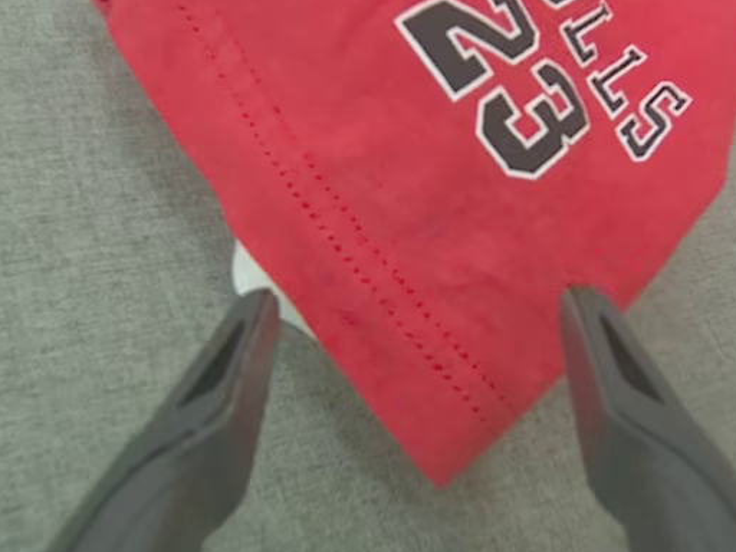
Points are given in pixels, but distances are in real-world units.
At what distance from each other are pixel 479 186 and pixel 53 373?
3.15 inches

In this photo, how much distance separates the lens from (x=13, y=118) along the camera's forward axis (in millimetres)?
147

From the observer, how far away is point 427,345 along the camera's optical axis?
119 millimetres

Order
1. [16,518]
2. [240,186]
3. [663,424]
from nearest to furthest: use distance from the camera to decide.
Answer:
1. [663,424]
2. [16,518]
3. [240,186]

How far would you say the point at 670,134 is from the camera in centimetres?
15.5

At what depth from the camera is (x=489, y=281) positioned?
0.124m

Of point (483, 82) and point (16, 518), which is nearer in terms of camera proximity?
point (16, 518)

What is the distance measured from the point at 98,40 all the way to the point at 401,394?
11.2 cm

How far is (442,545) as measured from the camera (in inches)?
4.55

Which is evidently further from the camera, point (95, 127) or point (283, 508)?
point (95, 127)

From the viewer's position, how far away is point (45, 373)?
0.387 feet

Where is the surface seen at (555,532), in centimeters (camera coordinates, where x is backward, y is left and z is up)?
(-12.1, -3.4, -4.6)

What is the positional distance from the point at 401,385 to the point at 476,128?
0.048 meters

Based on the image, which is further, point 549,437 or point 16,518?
point 549,437

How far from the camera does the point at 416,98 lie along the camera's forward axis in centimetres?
12.3

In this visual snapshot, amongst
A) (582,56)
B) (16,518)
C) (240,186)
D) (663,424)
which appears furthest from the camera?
(582,56)

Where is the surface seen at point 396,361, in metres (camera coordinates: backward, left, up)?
(-0.119, -0.005, -0.015)

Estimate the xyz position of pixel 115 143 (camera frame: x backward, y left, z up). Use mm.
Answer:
(-149, 53, 28)

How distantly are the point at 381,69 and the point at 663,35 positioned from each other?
3.29 inches

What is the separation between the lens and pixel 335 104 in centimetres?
12.4

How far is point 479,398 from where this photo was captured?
11.9 cm

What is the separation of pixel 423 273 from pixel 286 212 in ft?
0.087
